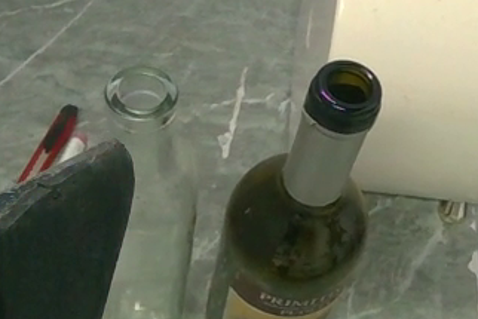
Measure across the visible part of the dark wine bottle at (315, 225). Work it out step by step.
True size ≈ 6.9 cm
Edges: (228, 207), (364, 236)
Size in pixels = √((364 - 228)² + (236 - 207)²) = 139 px
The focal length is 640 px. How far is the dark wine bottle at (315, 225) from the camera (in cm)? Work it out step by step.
Distance = focal length · true size / size in pixels = 640 · 6.9 / 139 = 31.8 cm
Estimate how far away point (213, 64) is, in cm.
61.4
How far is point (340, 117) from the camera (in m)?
0.243
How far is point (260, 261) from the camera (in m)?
0.306
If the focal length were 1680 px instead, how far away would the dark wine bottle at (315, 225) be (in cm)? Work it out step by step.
Distance = focal length · true size / size in pixels = 1680 · 6.9 / 139 = 83.4 cm
